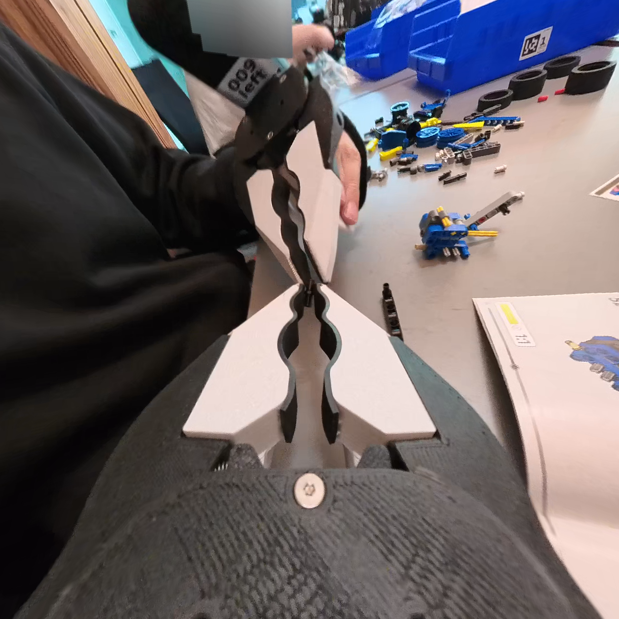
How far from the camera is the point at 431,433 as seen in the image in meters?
0.064

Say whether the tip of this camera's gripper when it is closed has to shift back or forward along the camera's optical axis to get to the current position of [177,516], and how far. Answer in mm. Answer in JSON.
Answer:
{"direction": "back", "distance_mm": 107}

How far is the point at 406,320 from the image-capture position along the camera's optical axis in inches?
7.84

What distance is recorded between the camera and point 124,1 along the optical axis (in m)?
2.978

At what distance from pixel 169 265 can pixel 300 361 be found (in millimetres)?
201

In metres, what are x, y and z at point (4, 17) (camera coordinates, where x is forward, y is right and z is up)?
(0.500, -0.587, 0.561)

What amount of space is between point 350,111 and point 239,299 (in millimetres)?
570

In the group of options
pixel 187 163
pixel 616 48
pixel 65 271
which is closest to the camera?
pixel 65 271

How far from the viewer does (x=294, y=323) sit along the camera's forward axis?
102 mm

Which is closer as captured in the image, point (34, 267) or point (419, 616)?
point (419, 616)

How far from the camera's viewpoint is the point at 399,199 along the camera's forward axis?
1.014ft

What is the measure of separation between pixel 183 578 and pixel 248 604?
0.011 metres

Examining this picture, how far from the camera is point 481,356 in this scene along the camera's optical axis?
0.166 metres

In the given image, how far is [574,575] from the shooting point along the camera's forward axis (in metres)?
0.101

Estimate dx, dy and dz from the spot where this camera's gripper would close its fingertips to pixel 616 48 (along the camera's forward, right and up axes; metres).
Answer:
(0.246, 0.472, 0.387)

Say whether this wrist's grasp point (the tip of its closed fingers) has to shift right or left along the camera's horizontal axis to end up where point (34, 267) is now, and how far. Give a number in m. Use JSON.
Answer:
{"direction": "left", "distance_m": 0.195}

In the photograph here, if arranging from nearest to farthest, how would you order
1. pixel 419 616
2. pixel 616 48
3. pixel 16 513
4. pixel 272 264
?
pixel 419 616 → pixel 16 513 → pixel 272 264 → pixel 616 48

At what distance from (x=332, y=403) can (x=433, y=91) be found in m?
0.690

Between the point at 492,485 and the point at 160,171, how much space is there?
0.442 meters

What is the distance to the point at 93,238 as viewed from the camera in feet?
0.755

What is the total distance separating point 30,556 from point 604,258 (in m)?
0.440

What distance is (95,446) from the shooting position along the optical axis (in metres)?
0.188

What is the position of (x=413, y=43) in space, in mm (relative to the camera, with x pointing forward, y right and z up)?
(561, 225, 575)

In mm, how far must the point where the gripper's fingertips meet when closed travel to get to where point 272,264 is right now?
158

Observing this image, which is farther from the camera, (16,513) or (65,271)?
(65,271)

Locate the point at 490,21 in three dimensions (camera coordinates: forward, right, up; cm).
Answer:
(40.1, 27.9, 44.5)
